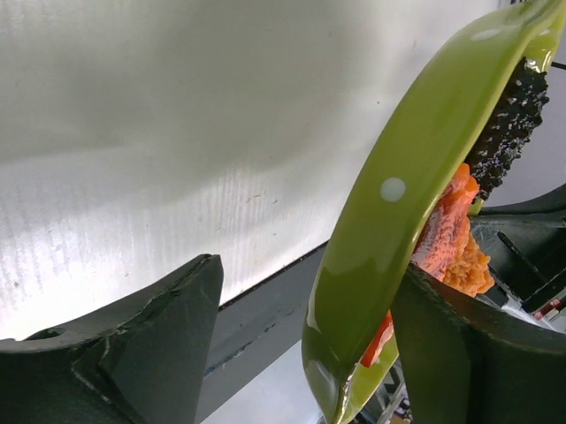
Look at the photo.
Prompt: camera distance: pixel x=236, y=104 less than pixel x=34, y=66?
A. No
B. Yes
Response: A.

Prompt: camera distance: pixel x=20, y=169 less than pixel x=237, y=266?
A. Yes
B. No
Response: A.

Prompt: camera distance: pixel x=59, y=317 less than pixel x=380, y=159?
A. No
B. Yes
Response: A.

Prompt: How far is pixel x=378, y=173 from where the picture was taken?
A. 60 millimetres
B. 208 millimetres
C. 112 millimetres
Response: C.

Prompt: Pixel x=236, y=104 and pixel x=59, y=317: distance?
A. 245 millimetres
B. 122 millimetres
Response: B.

